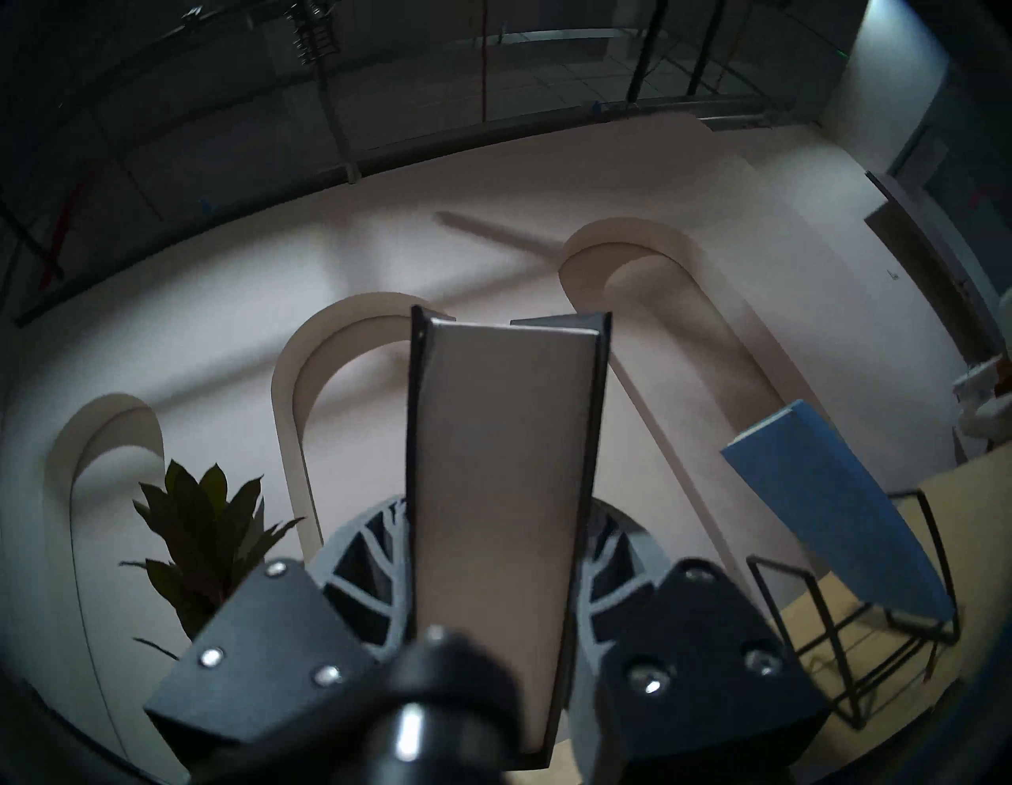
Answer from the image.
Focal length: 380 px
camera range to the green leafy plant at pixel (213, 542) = 38 inches
